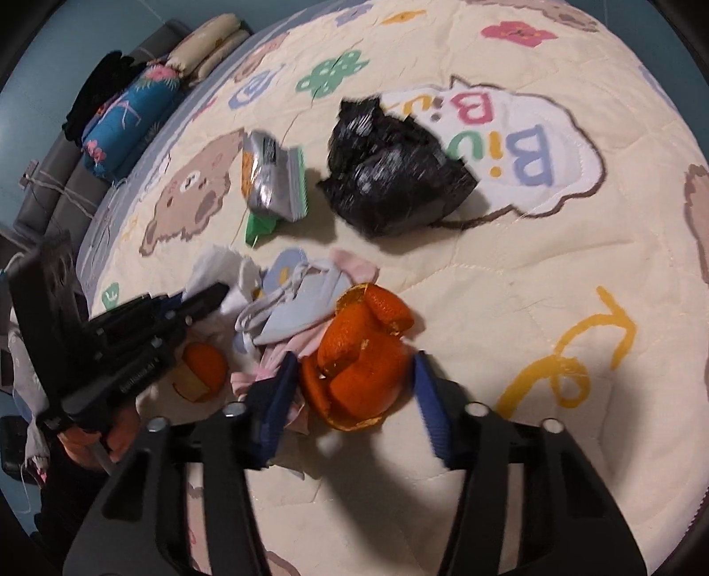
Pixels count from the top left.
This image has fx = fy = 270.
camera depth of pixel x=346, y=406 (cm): 10.2
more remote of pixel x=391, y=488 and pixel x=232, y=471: pixel x=391, y=488
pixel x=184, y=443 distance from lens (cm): 6.2
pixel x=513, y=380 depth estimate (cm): 9.6
